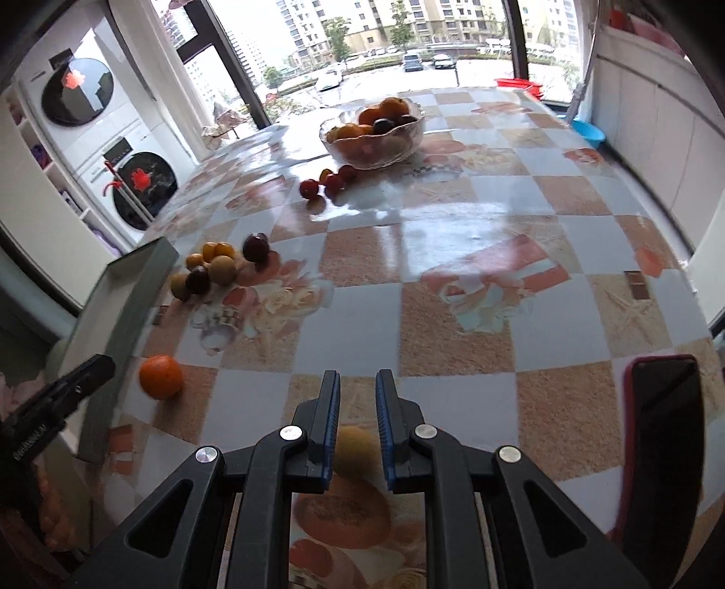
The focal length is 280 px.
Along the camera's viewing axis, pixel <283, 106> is 233.8 centimetres out.
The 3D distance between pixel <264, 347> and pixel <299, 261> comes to 7.9 centimetres.
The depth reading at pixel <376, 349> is 16.3 centimetres.
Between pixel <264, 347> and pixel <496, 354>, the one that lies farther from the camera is pixel <264, 347>.
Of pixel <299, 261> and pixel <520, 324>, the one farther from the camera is pixel <299, 261>.
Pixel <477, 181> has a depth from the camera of 22.3 centimetres.
